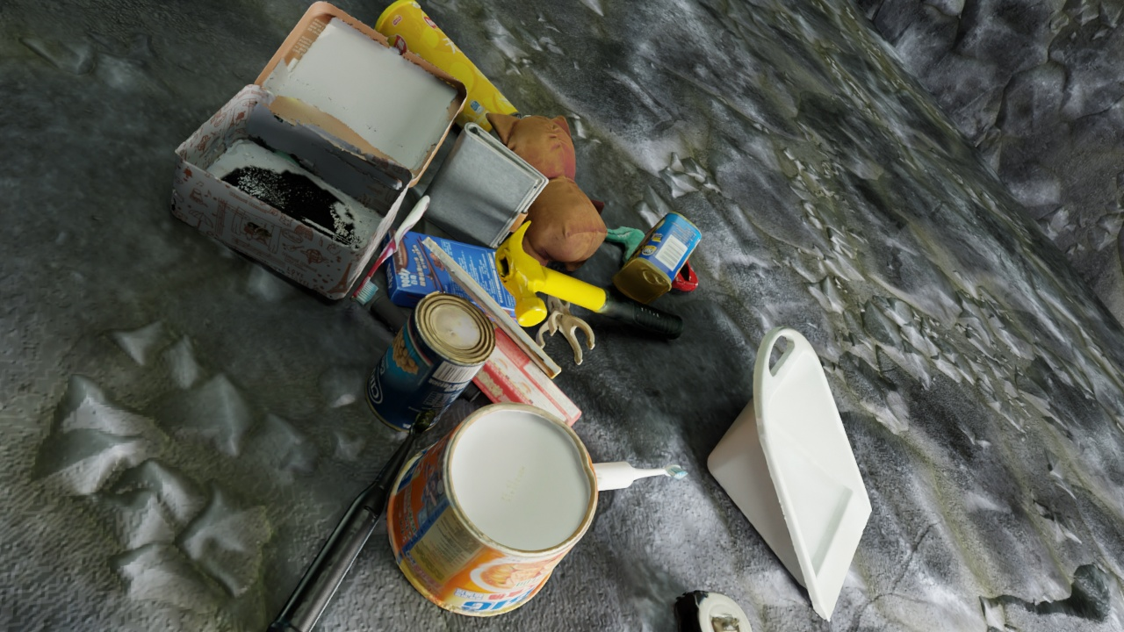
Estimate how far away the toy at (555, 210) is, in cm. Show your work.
Edge pixels: (529, 115), (576, 270)
True size ≈ 19.1 cm
Size in pixels = √((576 - 529)² + (270 - 115)²) = 162 px
Focal length ≈ 810 px
Distance from the camera = focal length × true size / size in pixels = 810 × 19.1 / 162 = 95.5 cm
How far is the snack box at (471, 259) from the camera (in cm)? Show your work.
Edge pixels: (387, 290), (514, 300)
True size ≈ 13.3 cm
Size in pixels = √((514 - 387)² + (300 - 290)²) = 127 px
Distance from the camera = focal length × true size / size in pixels = 810 × 13.3 / 127 = 84.8 cm
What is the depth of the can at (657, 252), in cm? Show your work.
Edge pixels: (689, 220), (630, 298)
True size ≈ 11.8 cm
Size in pixels = √((689 - 630)² + (298 - 220)²) = 98 px
Distance from the camera = focal length × true size / size in pixels = 810 × 11.8 / 98 = 97.5 cm
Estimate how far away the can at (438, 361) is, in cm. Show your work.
Edge pixels: (472, 304), (386, 424)
True size ≈ 12.7 cm
Size in pixels = √((472 - 386)² + (424 - 304)²) = 148 px
Distance from the camera = focal length × true size / size in pixels = 810 × 12.7 / 148 = 69.5 cm
